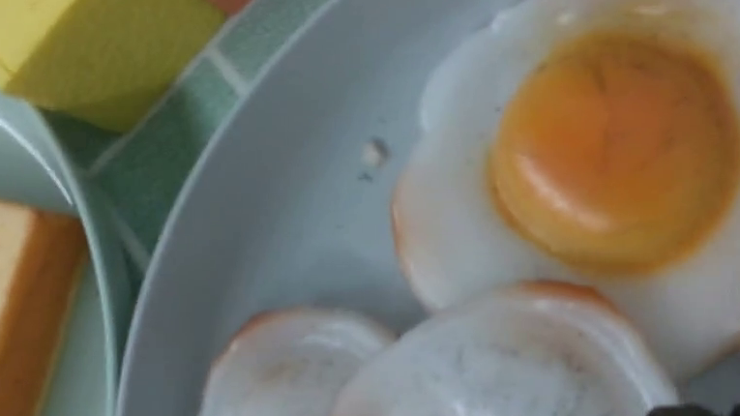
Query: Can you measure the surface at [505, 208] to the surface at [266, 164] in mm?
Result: 45 mm
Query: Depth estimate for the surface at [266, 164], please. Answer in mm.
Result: 160 mm
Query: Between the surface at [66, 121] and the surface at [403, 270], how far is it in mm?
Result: 84 mm
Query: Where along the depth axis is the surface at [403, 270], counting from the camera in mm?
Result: 152 mm
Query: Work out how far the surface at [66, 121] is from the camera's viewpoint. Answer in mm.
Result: 188 mm
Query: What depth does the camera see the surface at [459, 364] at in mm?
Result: 121 mm
